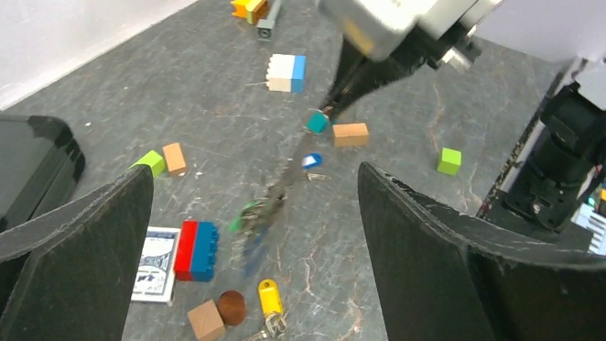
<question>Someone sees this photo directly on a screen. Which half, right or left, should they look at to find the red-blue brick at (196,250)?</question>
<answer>left</answer>
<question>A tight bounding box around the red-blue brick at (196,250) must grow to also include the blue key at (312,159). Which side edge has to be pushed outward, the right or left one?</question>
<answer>right</answer>
